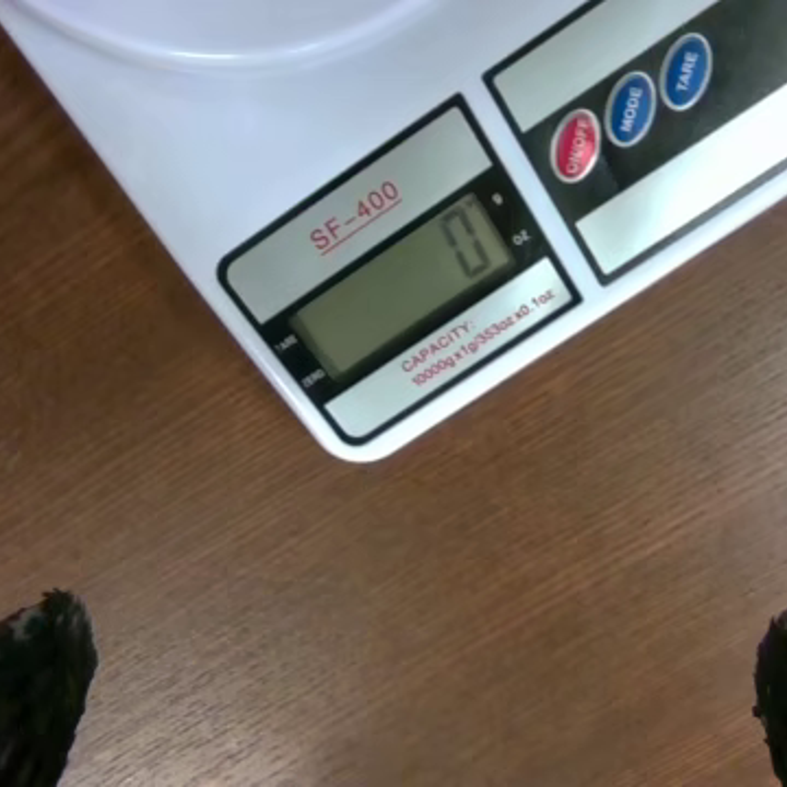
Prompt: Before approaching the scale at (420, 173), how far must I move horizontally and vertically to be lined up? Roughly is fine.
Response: left 3 mm, up 47 mm

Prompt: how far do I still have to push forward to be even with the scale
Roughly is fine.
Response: 94 mm

